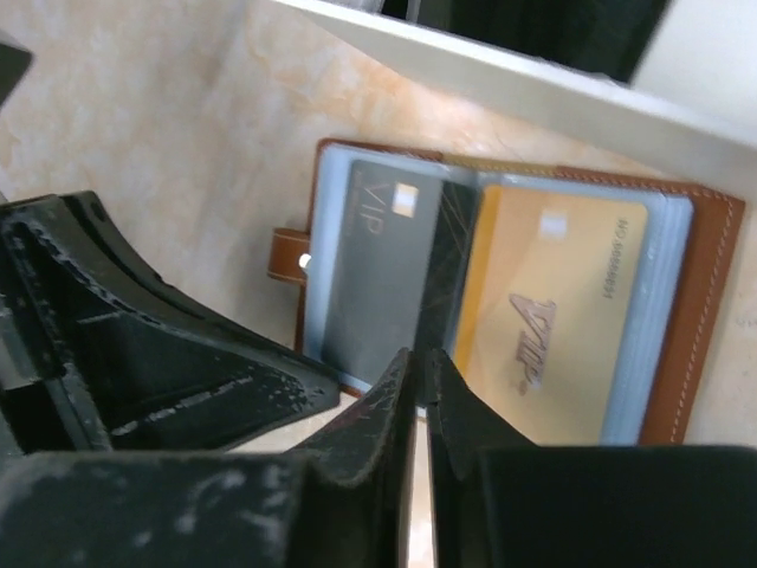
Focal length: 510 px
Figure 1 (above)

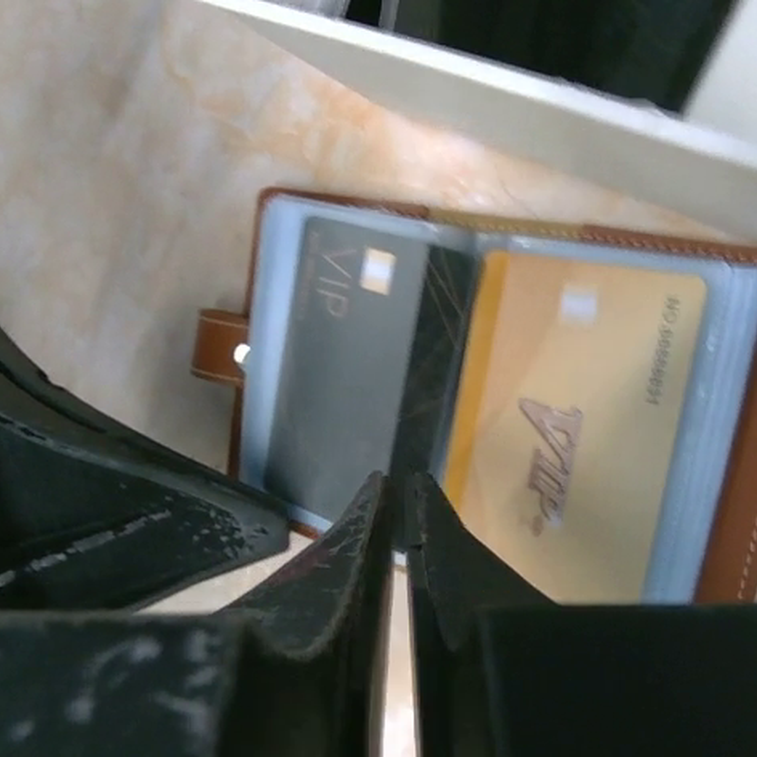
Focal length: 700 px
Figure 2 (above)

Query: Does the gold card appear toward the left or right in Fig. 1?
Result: right
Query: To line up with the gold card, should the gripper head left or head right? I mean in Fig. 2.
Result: right
